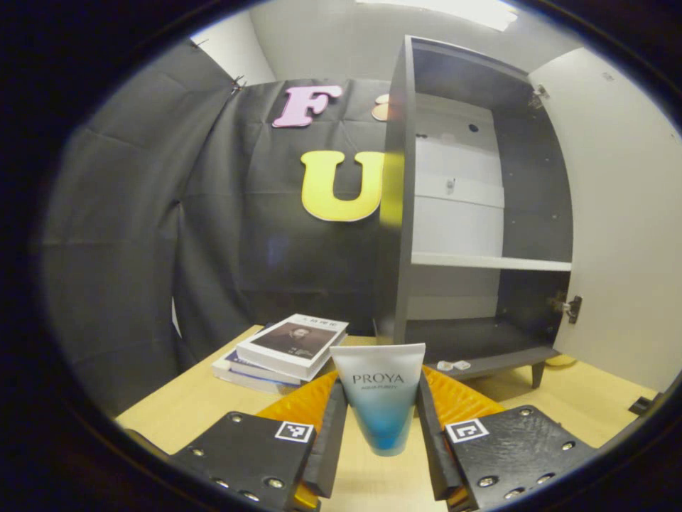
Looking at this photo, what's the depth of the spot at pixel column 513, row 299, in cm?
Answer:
51.9 cm
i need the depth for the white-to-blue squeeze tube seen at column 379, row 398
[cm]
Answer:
11.4 cm
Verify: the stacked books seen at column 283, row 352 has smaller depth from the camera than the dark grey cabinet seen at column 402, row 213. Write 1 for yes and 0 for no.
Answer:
0
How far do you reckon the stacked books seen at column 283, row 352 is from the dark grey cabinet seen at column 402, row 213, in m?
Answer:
0.399 m
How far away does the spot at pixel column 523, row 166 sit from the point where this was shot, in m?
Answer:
0.472 m
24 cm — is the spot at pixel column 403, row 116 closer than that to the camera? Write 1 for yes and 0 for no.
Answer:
0
